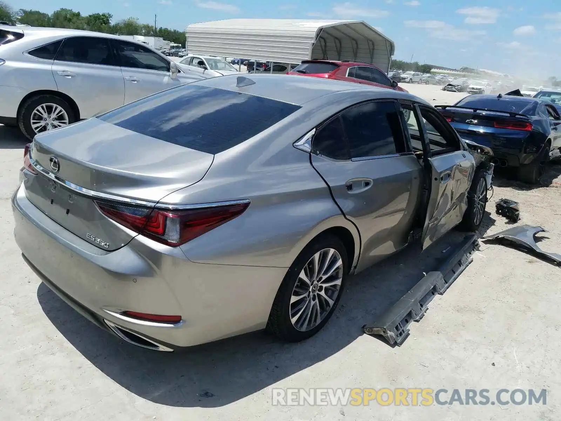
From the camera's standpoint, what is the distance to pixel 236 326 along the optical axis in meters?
2.42

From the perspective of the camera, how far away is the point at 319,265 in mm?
2832

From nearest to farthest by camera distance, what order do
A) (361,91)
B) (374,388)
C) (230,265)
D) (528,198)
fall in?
(230,265) < (374,388) < (361,91) < (528,198)

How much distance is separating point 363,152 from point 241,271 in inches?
54.2

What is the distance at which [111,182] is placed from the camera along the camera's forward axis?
2186mm

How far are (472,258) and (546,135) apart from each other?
3.98 meters

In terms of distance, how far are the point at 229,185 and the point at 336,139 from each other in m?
0.98

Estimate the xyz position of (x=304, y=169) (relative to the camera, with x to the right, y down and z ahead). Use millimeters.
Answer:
(139, -241, 2674)

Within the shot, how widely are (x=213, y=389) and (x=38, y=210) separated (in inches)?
55.3

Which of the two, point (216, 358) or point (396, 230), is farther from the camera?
point (396, 230)

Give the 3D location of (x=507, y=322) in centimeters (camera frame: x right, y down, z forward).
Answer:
(174, 86, 351)

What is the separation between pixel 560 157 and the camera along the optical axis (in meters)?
9.59

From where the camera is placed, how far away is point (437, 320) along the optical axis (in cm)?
344

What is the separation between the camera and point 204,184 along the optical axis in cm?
222

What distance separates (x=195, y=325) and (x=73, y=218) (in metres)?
0.84

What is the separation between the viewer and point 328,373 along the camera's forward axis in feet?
8.91

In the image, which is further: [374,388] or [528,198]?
[528,198]

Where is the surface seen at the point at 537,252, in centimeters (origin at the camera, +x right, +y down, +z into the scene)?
(272, 44, 483)

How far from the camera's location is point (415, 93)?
33.5 meters

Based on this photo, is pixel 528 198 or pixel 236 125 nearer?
pixel 236 125

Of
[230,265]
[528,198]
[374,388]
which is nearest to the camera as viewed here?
[230,265]

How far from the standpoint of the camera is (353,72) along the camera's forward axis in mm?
13516

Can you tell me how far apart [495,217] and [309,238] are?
4384 mm
